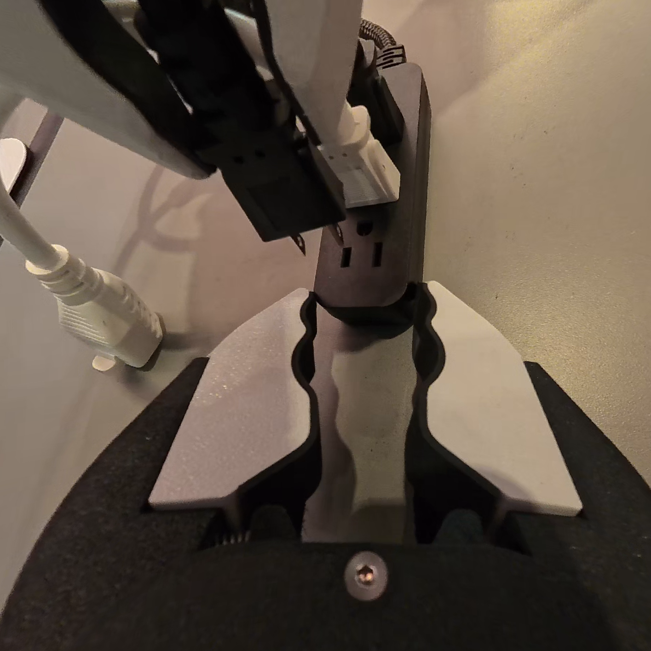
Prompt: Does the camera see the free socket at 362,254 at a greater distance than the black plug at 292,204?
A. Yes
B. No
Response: A

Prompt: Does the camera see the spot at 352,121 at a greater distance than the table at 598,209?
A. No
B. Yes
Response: A

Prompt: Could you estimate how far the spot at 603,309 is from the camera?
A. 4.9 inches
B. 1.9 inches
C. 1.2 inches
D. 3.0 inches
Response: A

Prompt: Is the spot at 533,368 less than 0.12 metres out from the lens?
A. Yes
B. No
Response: A

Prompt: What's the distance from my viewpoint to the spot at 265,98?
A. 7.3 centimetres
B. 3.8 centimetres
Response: A

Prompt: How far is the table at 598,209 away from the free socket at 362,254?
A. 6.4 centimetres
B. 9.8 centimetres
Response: B

